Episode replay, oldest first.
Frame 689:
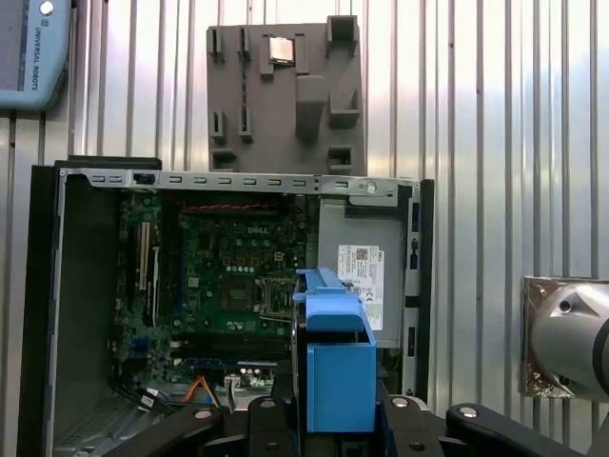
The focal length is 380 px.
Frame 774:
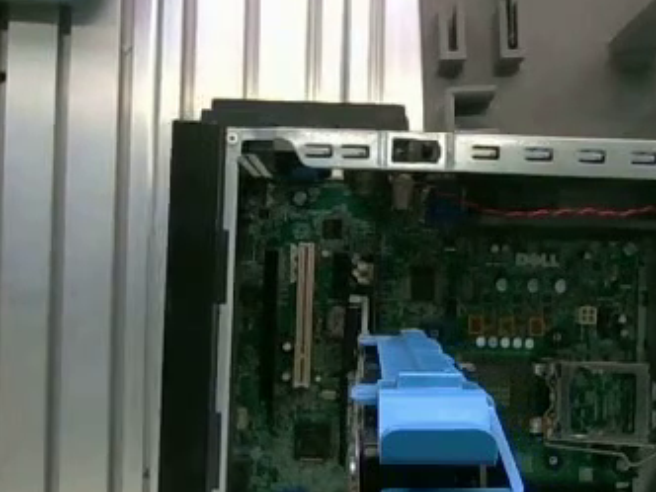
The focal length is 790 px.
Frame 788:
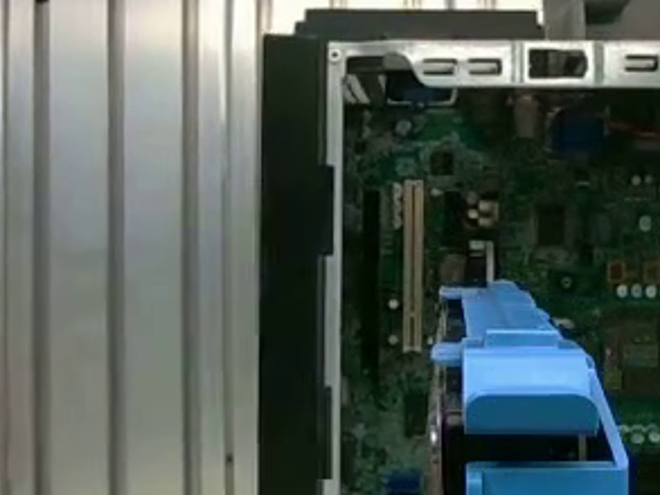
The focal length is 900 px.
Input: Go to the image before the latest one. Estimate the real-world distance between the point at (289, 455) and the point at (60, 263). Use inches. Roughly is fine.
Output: 7 in
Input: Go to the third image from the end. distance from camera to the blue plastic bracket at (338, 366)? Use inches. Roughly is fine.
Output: 4 in
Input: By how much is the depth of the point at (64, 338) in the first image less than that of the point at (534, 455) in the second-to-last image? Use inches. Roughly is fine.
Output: 5 in
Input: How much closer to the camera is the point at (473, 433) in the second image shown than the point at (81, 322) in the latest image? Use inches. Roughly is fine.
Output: 15 in
